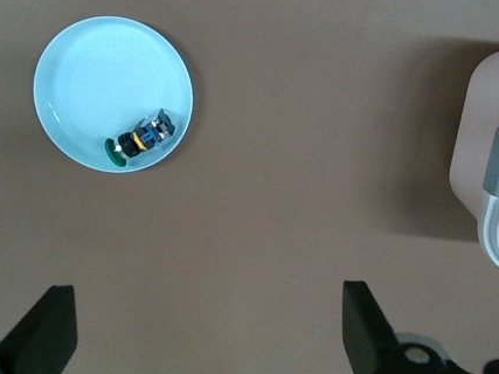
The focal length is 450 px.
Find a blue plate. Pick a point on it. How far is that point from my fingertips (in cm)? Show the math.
Where the fingertips would meet: at (212, 292), depth ≈ 16.4 cm
Blue plate: at (109, 71), depth ≈ 53.7 cm
Ahead = object depth − fingertip depth = 53.7 − 16.4 = 37.3 cm
Right of the fingertips ≈ -14.6 cm
Down from the fingertips ≈ -12.0 cm
Straight-line distance = √(ahead² + right² + down²) = √(37.3² + (-14.6)² + (-12.0)²) = 41.8 cm
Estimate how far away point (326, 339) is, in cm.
63.0
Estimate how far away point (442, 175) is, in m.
0.572
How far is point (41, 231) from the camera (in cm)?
59.0
